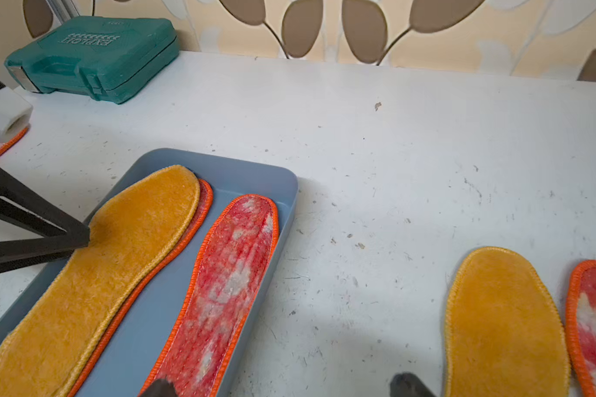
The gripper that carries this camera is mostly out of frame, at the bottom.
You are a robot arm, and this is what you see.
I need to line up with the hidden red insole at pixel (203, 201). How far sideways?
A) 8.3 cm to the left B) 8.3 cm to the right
A
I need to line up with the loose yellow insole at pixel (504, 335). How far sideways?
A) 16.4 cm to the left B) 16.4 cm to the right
B
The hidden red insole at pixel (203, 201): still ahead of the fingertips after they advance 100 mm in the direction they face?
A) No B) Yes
B
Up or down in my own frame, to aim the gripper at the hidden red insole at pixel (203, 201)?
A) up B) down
B
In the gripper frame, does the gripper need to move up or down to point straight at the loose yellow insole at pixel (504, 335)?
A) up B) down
B
